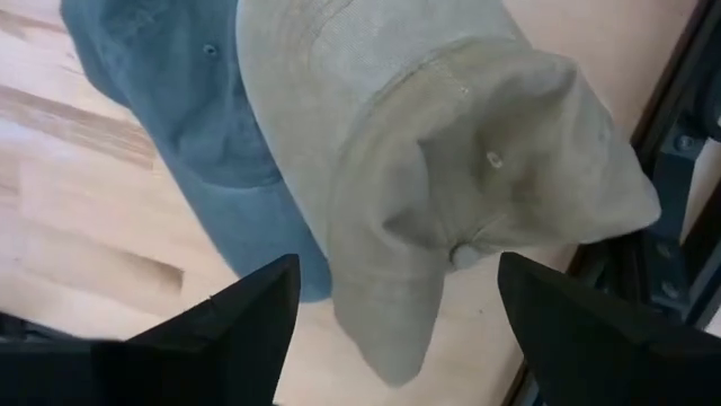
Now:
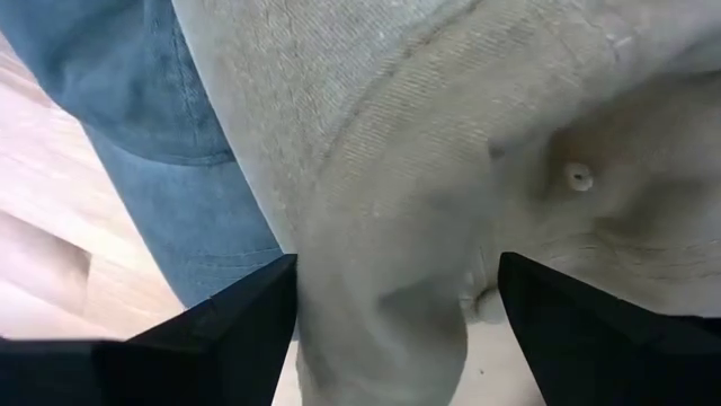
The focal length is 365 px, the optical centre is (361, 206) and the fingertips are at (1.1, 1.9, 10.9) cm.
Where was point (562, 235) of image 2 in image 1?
[498, 200]
